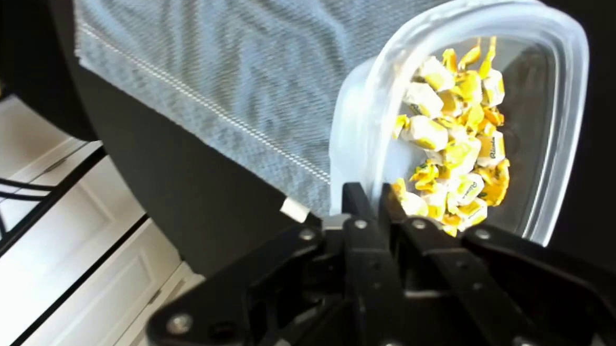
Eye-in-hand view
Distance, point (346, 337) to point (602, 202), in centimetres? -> 38.0 centimetres
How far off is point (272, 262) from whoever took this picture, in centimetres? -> 11.0 centimetres
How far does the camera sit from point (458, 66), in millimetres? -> 191 millimetres
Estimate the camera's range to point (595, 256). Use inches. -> 15.6 inches
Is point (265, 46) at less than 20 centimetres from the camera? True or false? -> False
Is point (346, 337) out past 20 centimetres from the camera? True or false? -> False
